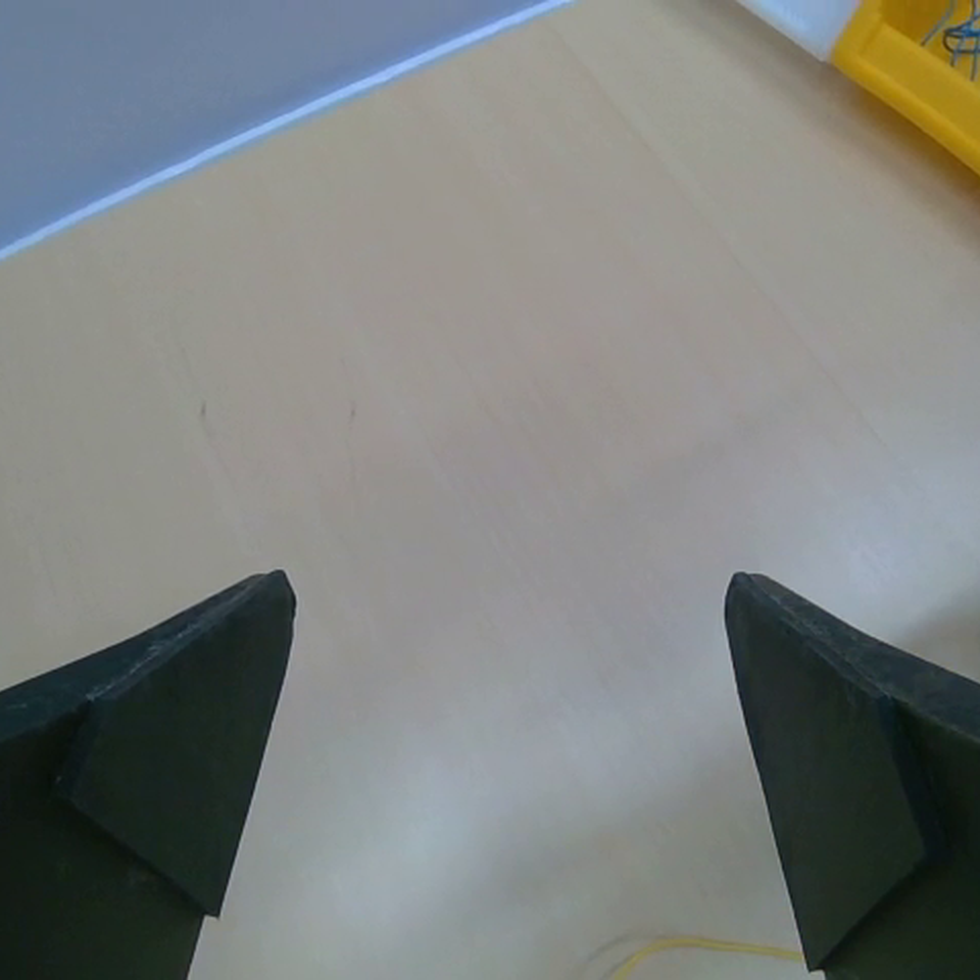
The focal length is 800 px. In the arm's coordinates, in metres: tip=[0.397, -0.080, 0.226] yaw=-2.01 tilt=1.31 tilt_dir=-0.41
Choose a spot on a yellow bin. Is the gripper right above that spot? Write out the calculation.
Yellow bin: pixel (966, 113)
Spot straight below the gripper: (568, 738)
Gap right in the image ≈ 0.204 m
Gap up in the image ≈ 0.286 m
Image right, in the arm's axes = (cos(yaw), sin(yaw)) = (cos(-2.01), sin(-2.01)) = (-0.425, -0.905)
Image up, in the arm's axes = (-sin(yaw), cos(yaw)) = (0.905, -0.425)
Move = gap right · image right + gap up · image up = 0.204 · (-0.425, -0.905) + 0.286 · (0.905, -0.425) = (0.172, -0.306) m
Target = tip + move = (0.397, -0.080) + (0.172, -0.306) = (0.569, -0.386) m
Length of the move = √(0.172² + (-0.306)²) = 0.351 m
Lined up (within 0.02 m)? 0.351 ≥ 0.02, so no
